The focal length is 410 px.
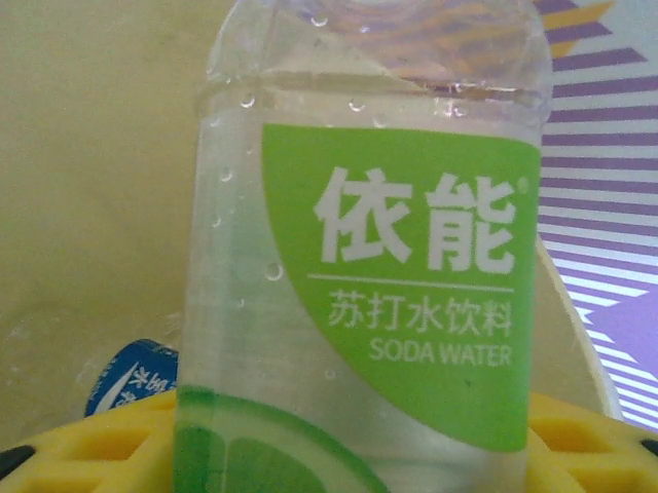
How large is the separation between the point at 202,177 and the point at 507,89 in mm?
47

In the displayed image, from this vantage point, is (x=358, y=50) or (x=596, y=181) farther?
(x=596, y=181)

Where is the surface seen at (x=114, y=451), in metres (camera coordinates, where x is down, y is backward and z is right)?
(0.035, -0.070, -0.036)

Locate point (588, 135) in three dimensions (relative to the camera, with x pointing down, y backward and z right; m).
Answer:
(-0.039, -0.138, 0.091)

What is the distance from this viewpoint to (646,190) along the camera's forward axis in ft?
0.45

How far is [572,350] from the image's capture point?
10.7 centimetres

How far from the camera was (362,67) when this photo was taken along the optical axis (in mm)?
58

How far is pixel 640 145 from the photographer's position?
0.13 metres

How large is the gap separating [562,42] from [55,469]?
16.4 cm

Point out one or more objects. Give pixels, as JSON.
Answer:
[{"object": "bin", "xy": [94, 204]}, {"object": "clear plastic bottle", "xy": [370, 258]}, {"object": "blue-labelled bottle", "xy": [130, 376]}]

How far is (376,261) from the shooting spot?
0.06m

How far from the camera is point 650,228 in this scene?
144mm

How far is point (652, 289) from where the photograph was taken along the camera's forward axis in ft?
0.52

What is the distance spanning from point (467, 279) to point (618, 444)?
0.04 metres

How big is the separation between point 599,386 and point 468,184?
83 mm

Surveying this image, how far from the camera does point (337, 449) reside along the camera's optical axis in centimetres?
5.3

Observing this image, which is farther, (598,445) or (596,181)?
(596,181)

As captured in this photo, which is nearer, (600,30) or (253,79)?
(253,79)
